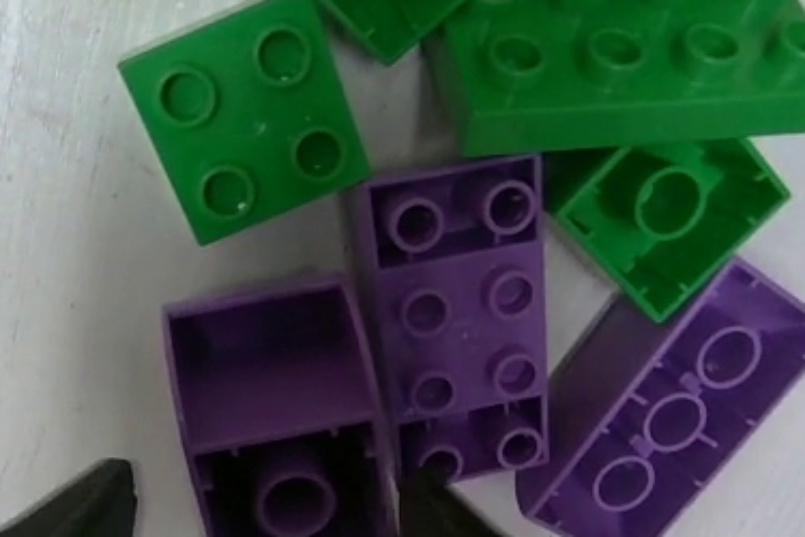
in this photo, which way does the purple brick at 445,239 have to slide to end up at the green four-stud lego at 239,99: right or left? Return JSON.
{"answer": "left"}
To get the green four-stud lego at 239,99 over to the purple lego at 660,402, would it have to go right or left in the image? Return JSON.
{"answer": "right"}
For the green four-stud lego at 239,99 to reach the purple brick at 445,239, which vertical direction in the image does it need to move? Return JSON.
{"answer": "down"}
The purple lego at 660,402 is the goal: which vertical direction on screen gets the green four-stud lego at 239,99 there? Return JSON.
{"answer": "down"}
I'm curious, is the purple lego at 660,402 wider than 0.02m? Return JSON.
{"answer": true}
